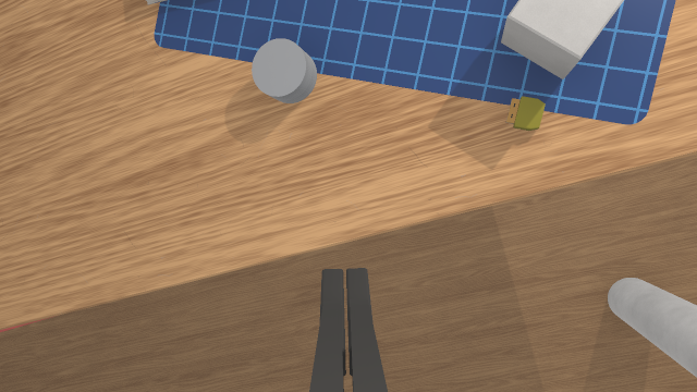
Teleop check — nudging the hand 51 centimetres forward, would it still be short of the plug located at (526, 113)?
no

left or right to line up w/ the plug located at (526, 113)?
Going by the photo, right.

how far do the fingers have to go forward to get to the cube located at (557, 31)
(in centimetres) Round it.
19 centimetres more.

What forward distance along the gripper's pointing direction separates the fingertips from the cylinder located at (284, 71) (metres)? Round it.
0.26 metres more.

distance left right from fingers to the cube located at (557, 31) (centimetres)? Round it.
Looks like 15 centimetres right.

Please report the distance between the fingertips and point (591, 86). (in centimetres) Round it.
Around 29 centimetres, I'd say.

